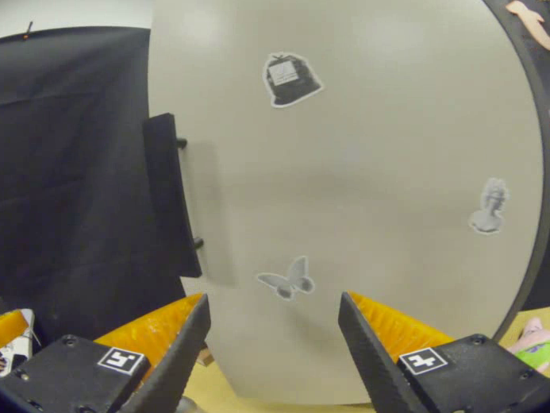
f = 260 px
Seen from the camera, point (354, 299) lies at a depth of 13.3 cm.
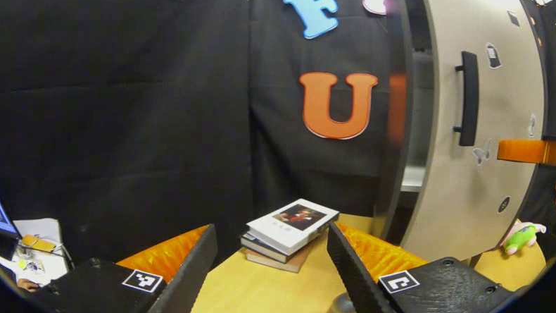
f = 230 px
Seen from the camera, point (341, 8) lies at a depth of 74.2 cm.
